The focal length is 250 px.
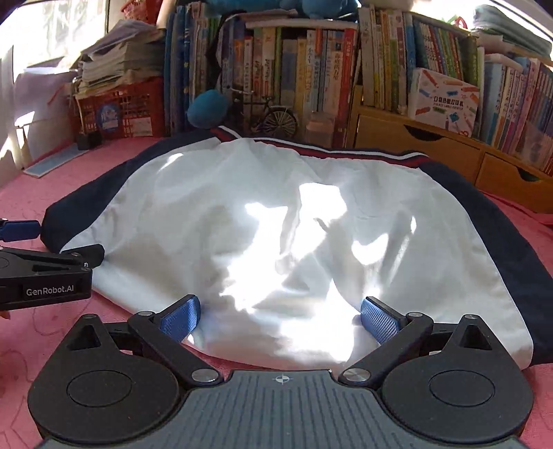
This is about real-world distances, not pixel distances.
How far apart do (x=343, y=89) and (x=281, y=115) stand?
127 mm

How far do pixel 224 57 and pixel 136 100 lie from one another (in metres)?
0.214

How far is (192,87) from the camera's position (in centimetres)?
41.9

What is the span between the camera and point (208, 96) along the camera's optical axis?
0.404 m

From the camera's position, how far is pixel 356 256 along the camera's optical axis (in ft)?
0.531

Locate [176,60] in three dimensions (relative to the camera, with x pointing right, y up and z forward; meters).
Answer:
(-0.204, 0.342, 0.385)

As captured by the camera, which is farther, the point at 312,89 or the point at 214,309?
the point at 312,89

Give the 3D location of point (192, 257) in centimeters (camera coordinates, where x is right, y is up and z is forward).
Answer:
(-5.8, -1.3, 16.0)

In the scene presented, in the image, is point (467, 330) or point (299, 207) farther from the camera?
point (299, 207)

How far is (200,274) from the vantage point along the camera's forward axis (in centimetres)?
15.4

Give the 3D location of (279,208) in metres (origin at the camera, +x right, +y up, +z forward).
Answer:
(-0.002, 0.022, 0.189)

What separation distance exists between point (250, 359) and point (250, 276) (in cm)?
4.8

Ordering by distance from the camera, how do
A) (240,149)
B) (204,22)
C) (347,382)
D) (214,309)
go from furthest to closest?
(204,22) → (240,149) → (214,309) → (347,382)

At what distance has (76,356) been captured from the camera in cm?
5.0

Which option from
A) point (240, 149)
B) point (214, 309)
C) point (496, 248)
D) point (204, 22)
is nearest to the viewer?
point (214, 309)

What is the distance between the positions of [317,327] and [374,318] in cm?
3.2

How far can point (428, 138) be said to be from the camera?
0.367 meters

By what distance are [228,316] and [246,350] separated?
0.070ft

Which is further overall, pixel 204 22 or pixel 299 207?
pixel 204 22

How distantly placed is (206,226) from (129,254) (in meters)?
0.065

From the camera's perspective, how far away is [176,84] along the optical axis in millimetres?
414

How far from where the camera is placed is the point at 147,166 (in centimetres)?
24.2

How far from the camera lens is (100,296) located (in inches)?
6.28
